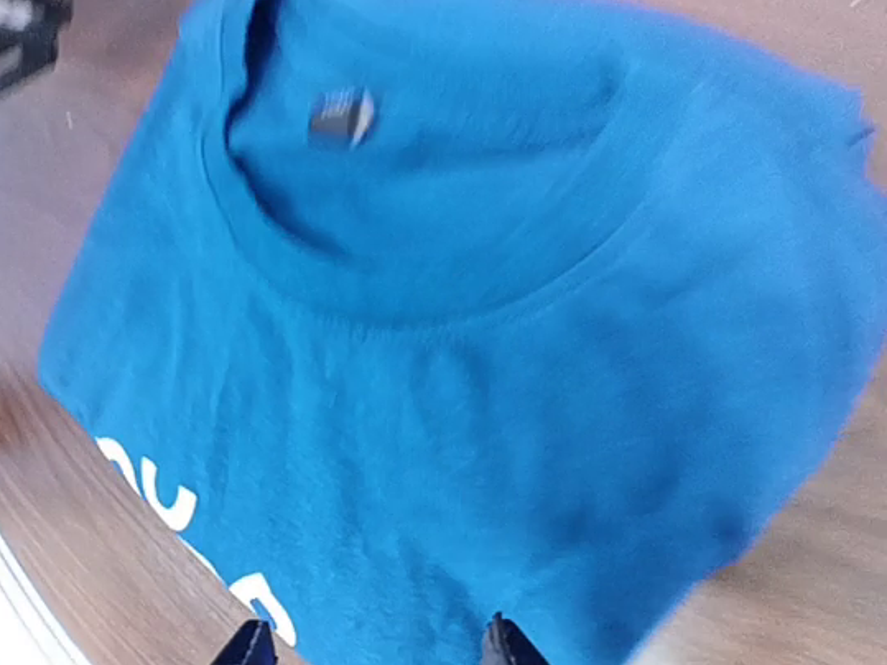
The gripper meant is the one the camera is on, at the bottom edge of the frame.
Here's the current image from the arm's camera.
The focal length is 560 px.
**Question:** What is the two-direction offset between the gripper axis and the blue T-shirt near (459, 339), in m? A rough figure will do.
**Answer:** 0.02 m to the right, then 0.03 m up

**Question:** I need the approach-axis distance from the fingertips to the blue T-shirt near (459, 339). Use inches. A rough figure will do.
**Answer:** 3 in

